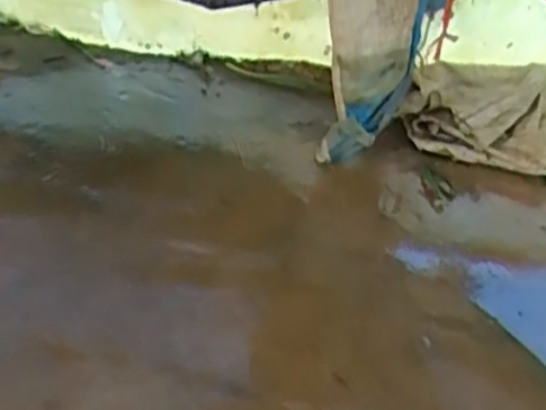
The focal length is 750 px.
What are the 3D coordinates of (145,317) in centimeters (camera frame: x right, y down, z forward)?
(-17.3, 15.2, 103.1)

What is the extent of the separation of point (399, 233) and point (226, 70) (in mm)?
453

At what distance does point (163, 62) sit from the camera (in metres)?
1.414

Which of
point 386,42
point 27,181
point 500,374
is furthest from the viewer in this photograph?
point 27,181

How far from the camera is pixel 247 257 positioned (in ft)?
4.183

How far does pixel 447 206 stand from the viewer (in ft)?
3.936

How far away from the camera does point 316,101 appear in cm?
133.2

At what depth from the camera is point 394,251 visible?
1237 mm

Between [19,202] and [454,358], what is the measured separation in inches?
32.39

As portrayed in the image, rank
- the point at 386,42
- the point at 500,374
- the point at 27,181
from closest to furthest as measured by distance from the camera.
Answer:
the point at 500,374 → the point at 386,42 → the point at 27,181

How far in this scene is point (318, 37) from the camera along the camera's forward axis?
1380 mm

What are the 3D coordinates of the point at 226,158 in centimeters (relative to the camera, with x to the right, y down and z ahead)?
(-7.7, -7.8, 125.4)

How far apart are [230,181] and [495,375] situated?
515mm

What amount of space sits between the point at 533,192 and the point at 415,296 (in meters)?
0.258

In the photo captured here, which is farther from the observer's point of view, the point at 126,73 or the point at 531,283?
the point at 126,73

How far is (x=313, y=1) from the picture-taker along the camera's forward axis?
126.6 centimetres

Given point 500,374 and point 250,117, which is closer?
point 500,374

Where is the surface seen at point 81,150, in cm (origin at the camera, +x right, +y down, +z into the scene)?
(-31.7, -9.1, 126.0)

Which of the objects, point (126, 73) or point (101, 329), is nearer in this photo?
point (101, 329)

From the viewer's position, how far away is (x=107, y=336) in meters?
1.024

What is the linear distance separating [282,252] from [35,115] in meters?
0.469

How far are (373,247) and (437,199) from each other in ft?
0.452

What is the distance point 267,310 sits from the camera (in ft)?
4.317
